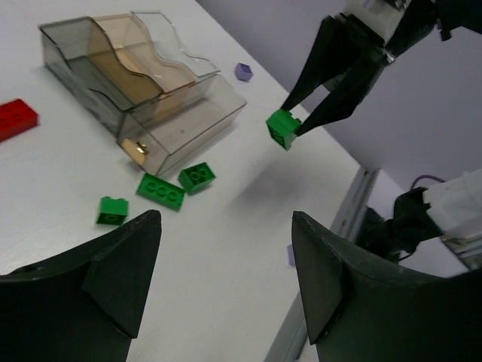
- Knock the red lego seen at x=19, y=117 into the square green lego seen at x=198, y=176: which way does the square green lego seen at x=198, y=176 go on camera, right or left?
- Right.
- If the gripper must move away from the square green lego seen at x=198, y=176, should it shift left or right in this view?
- Right.
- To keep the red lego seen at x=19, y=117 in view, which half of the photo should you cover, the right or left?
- Right.
